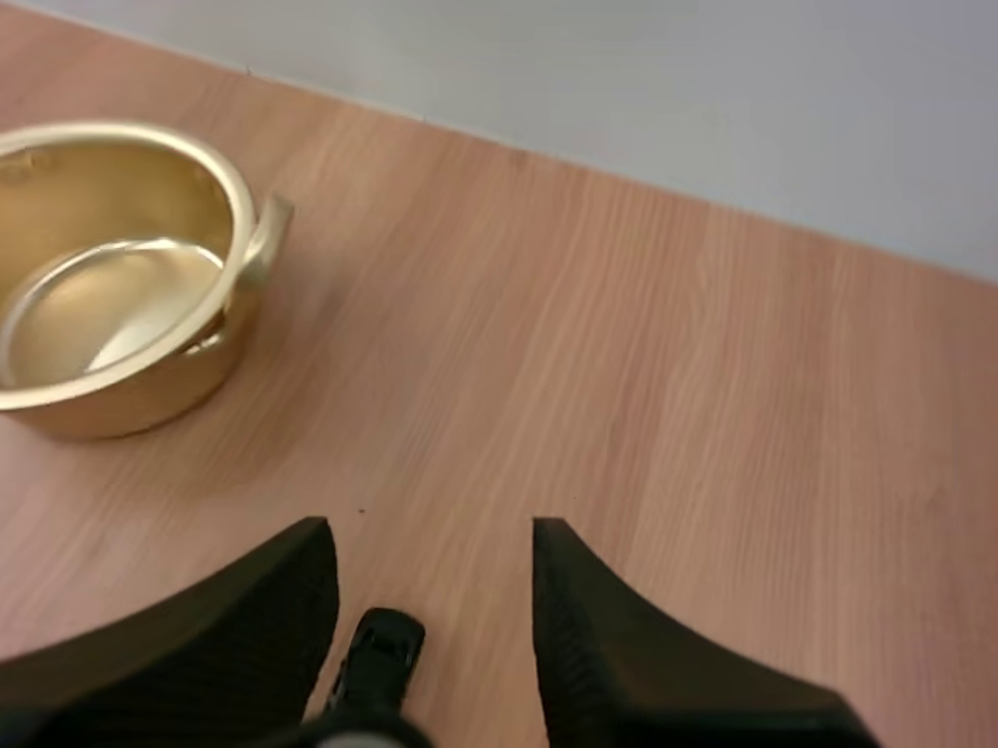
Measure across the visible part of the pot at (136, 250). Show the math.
True size ≈ 14.4 cm
Edge pixels: (145, 125), (145, 427)
Size in pixels = 427 - 125 = 302 px
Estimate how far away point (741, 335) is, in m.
0.34
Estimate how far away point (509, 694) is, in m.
0.24
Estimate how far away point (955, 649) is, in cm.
26.2
